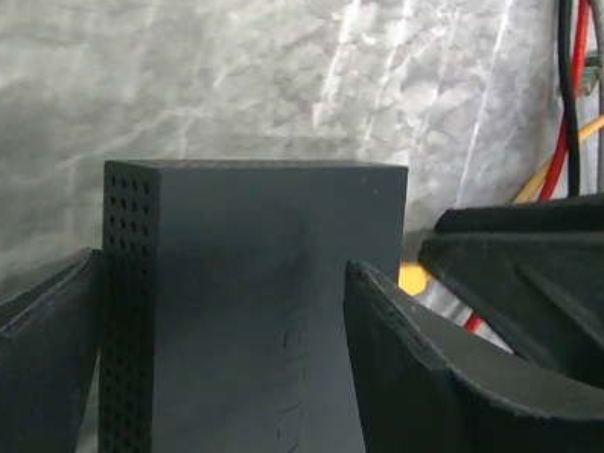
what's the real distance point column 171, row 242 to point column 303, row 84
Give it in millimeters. 83 millimeters
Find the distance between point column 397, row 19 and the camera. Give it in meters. 0.226 meters
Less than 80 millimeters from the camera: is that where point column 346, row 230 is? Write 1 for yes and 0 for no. 0
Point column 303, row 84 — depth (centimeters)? 19.4 centimeters
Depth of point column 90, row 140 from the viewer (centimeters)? 14.3 centimeters
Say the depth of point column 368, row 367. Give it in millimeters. 124 millimeters
